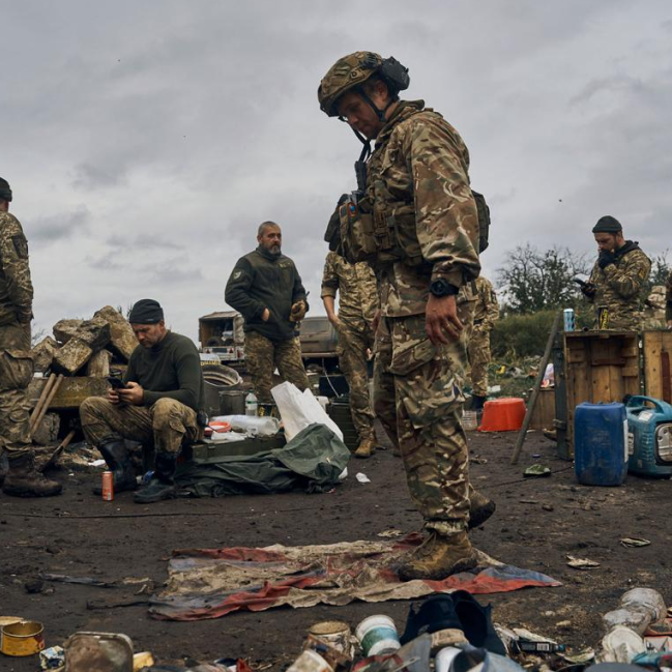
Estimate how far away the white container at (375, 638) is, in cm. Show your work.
Endpoints: (357, 640), (397, 629)
Real span ≈ 14.6 cm
Apparent span = sqrt((397 - 357)^2 + (640 - 629)^2) = 41 px
Focal length ≈ 740 px
Distance = focal length * real span / apparent span = 740 * 14.6 / 41 = 263.5 cm
